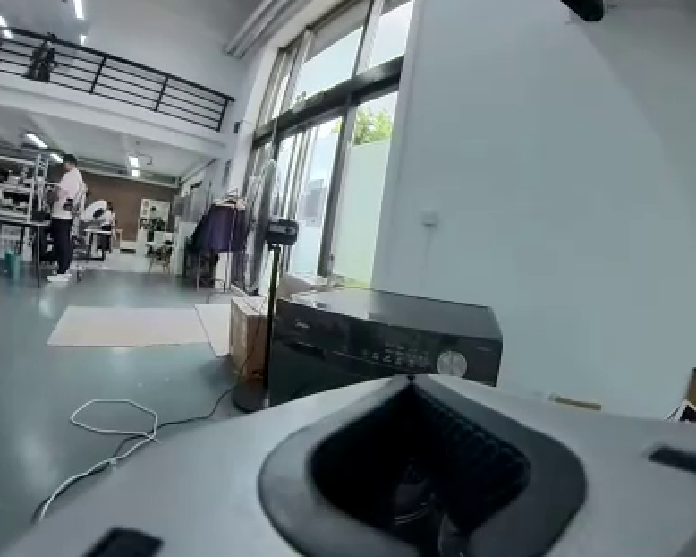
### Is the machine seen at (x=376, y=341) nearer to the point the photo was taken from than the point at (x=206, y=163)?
yes

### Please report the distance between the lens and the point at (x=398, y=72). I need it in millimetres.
around 1921 millimetres

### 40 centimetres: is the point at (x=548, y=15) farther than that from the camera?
yes

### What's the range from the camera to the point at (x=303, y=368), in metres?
around 0.730 metres

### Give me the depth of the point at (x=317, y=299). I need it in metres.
around 0.810 metres

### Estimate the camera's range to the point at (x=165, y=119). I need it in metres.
around 4.265 metres

